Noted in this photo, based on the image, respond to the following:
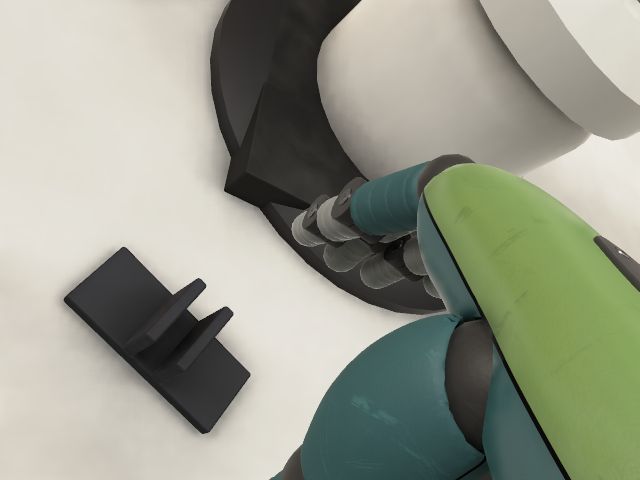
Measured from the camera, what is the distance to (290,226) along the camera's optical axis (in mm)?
454

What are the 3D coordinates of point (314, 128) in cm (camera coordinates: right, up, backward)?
(-0.5, 9.2, -48.3)

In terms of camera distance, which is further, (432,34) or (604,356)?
(432,34)

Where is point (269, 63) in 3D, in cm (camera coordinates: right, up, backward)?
(-4.1, 14.4, -47.8)

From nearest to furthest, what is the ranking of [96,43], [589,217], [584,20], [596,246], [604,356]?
[604,356], [596,246], [584,20], [96,43], [589,217]

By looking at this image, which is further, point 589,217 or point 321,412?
point 589,217

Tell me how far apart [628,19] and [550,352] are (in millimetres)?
342

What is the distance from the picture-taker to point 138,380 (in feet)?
1.168

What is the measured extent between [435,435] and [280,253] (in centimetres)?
36.8

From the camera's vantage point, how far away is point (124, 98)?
1.386 ft

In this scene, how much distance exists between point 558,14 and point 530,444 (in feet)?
1.087

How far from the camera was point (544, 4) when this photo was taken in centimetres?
34.7

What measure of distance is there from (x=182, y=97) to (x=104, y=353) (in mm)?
209

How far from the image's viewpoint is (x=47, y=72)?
393 millimetres

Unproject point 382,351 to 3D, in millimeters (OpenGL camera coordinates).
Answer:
(11, -20, -105)

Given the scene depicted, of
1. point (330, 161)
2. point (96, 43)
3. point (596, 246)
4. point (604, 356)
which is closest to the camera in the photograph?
point (604, 356)

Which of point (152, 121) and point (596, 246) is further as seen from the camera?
point (152, 121)

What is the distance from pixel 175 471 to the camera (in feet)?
1.149

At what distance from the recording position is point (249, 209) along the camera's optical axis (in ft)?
1.496

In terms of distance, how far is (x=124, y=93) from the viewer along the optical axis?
42.4cm

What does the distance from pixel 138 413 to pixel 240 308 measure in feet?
0.336

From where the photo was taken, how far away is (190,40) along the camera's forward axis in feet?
1.581

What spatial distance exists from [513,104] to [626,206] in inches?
24.18
